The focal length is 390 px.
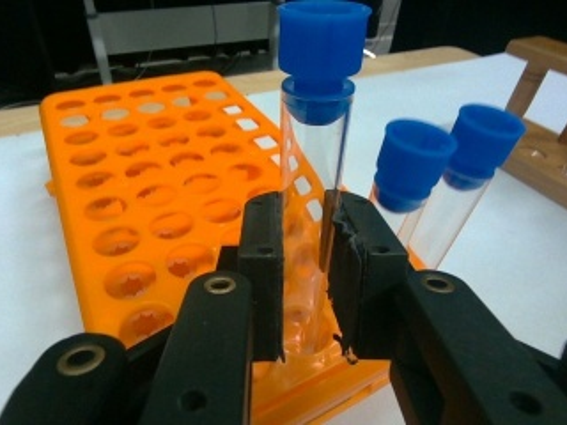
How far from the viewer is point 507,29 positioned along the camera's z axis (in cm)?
109.5

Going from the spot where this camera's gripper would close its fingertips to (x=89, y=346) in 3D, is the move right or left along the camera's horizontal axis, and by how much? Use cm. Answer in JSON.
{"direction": "left", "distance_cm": 3.6}

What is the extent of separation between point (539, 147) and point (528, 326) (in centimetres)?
16.9

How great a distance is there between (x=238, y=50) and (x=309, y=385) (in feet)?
7.394

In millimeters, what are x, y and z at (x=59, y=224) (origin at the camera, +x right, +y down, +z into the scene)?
(-134, 7, 223)

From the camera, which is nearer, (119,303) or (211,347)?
(211,347)

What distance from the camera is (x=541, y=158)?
0.962 ft

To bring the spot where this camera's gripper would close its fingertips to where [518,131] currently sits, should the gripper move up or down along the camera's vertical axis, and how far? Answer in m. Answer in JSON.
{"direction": "up", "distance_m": 0.028}

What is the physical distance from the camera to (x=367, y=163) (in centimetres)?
29.6

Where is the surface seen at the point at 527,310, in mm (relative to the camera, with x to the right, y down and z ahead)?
(125, 51, 201)

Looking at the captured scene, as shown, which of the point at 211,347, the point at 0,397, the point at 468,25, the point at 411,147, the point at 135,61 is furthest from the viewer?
the point at 135,61

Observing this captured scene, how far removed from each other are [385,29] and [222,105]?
262.9 cm

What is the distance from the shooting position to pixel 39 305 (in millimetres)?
181

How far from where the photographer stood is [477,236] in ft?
0.793

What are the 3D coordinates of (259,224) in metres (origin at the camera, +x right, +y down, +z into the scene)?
(-0.006, 0.003, 0.088)

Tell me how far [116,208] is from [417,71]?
0.403 meters

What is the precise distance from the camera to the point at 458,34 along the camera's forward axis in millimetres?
1240

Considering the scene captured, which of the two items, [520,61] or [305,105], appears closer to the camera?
[305,105]

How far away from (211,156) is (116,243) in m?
0.071

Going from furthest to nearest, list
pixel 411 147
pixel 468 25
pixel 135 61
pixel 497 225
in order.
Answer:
pixel 135 61, pixel 468 25, pixel 497 225, pixel 411 147

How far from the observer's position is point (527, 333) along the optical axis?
0.190 m

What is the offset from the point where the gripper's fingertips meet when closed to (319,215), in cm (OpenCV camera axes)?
(0.2, -0.7, -3.6)

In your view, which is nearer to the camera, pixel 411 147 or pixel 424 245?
pixel 411 147

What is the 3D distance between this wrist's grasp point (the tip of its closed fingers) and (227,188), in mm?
78

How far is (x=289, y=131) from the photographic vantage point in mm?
68

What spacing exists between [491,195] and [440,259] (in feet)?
0.608

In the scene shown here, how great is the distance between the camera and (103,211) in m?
0.167
